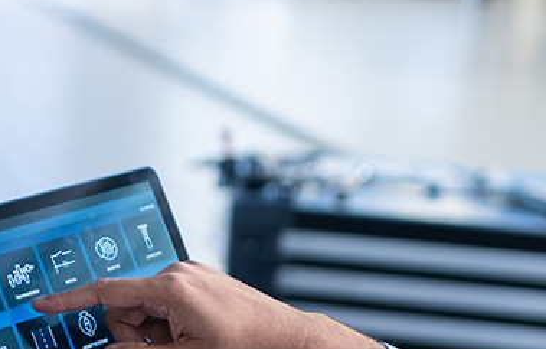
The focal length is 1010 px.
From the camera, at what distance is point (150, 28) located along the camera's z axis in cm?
981

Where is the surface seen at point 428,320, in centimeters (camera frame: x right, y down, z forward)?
(33, 31, 211)

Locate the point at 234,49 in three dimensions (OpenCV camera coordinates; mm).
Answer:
(-327, -1059, 8739)

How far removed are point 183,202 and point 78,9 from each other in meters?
6.52

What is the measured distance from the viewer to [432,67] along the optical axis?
333 inches

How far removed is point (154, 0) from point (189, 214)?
761cm

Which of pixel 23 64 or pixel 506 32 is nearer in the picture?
pixel 23 64

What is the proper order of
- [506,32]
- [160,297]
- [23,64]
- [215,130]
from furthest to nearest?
1. [506,32]
2. [23,64]
3. [215,130]
4. [160,297]

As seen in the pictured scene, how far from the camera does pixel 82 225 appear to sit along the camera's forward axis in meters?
1.06

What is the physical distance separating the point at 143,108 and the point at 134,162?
1349 millimetres

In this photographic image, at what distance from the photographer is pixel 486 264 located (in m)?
2.08

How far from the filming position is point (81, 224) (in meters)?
1.06

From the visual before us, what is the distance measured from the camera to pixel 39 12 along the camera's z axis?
1051cm

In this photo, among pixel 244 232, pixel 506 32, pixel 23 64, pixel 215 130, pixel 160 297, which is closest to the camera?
pixel 160 297

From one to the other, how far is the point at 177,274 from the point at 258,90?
20.8 feet

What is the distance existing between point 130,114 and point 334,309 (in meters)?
4.55

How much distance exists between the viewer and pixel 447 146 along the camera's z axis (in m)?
6.00

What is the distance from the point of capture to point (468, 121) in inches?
261

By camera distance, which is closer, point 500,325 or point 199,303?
point 199,303

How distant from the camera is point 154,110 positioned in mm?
6651

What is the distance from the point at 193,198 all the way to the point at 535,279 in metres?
2.97

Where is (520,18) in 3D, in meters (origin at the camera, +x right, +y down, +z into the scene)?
(2.98, -1.88, 12.09)

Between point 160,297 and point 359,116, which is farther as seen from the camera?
point 359,116
